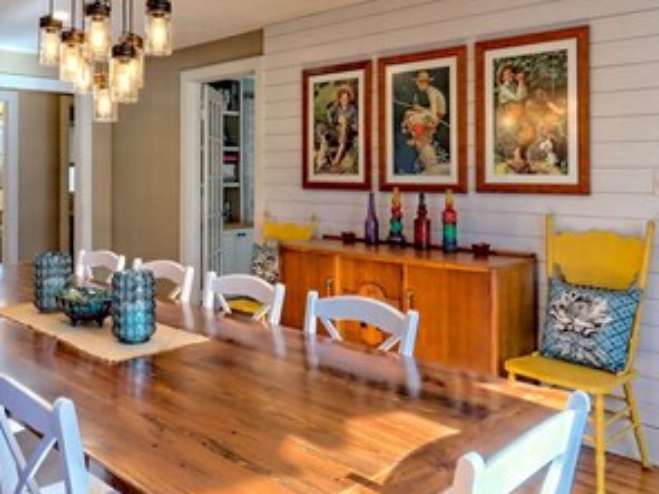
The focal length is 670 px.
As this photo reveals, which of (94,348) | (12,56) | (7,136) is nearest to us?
(94,348)

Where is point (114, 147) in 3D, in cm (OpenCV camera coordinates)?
(-209, -96, 624)

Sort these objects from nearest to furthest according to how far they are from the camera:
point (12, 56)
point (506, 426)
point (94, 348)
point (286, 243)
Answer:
point (506, 426) → point (94, 348) → point (286, 243) → point (12, 56)

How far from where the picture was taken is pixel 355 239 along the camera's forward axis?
424 cm

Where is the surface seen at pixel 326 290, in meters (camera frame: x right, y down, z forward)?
(-0.03, 0.23, 3.86)

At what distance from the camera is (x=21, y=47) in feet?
17.7

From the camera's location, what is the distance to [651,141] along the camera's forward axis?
3174mm

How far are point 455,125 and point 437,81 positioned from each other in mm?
286

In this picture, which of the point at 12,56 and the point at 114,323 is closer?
the point at 114,323

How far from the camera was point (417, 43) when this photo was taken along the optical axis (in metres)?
3.93

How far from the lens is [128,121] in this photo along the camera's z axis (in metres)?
6.07

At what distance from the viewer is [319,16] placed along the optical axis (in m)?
4.41

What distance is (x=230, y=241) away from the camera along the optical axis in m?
6.02

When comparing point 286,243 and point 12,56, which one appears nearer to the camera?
point 286,243

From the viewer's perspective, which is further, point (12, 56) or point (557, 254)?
point (12, 56)

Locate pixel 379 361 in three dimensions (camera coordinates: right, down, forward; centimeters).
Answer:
(14, 33, 208)

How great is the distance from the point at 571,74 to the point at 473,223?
959mm

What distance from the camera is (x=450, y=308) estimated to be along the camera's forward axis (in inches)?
133

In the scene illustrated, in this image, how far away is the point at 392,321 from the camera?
7.35ft

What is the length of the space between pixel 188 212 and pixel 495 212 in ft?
8.86

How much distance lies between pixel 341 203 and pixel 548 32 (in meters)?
1.69

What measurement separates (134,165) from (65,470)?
5065 mm

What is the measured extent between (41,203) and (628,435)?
6.13m
